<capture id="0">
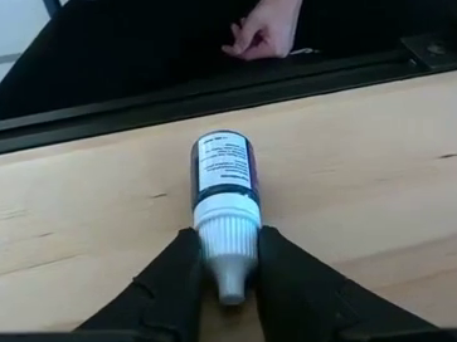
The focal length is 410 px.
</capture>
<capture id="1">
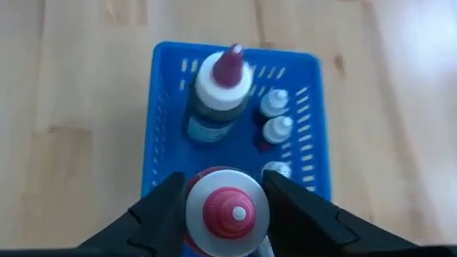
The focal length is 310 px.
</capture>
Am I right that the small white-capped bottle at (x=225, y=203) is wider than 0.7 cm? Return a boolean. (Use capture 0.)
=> true
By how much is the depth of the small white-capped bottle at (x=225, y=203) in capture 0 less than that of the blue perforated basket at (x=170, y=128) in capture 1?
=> 13.6 cm
